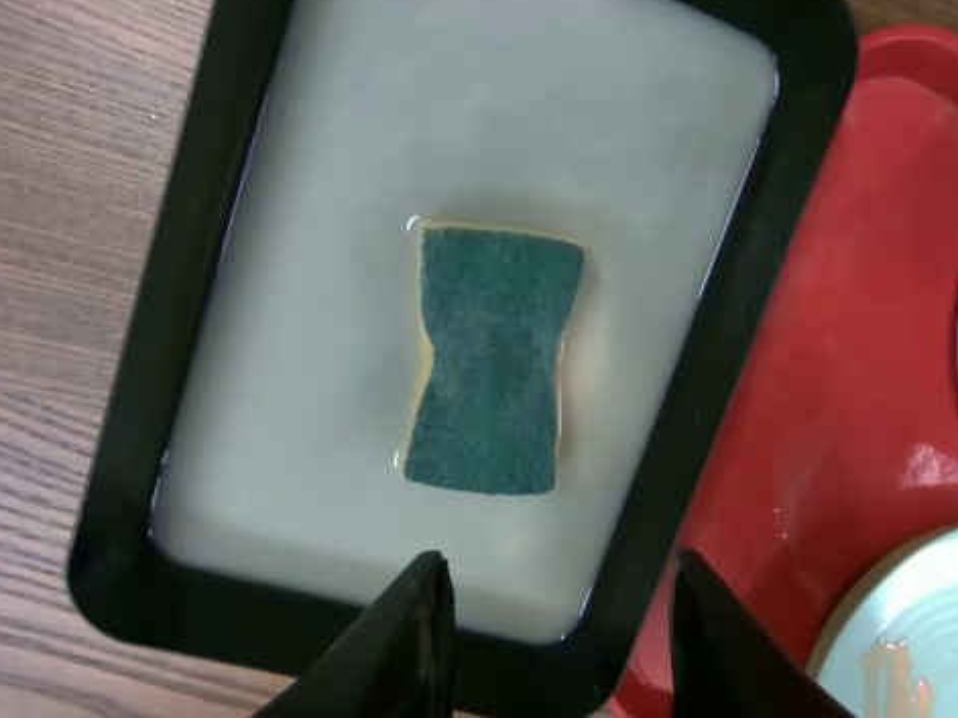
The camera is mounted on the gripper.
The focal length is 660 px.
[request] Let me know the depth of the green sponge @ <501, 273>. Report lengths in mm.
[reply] That's 215 mm.
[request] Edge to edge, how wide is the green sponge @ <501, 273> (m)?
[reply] About 0.045 m.
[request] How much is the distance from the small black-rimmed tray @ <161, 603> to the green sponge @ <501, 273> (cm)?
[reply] Looks like 16.3 cm.
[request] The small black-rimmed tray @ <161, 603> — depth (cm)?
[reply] It's about 22.5 cm away.
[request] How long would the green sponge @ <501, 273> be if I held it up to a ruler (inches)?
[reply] Around 3.5 in, longest side.
